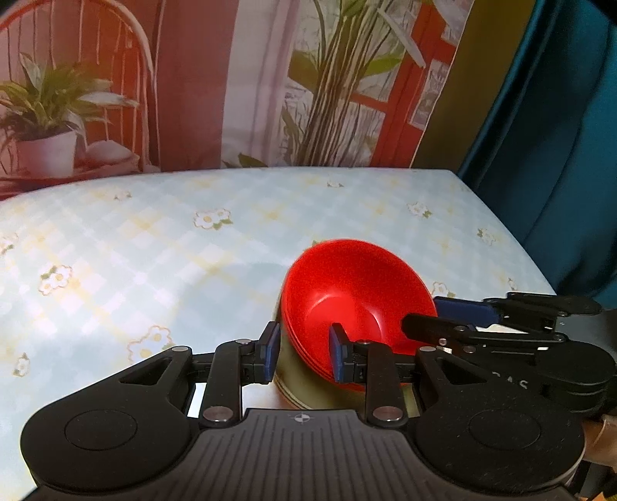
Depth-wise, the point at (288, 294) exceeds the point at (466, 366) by 8.9cm.
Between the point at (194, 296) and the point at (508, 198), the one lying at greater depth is the point at (508, 198).
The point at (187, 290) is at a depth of 25.2cm.
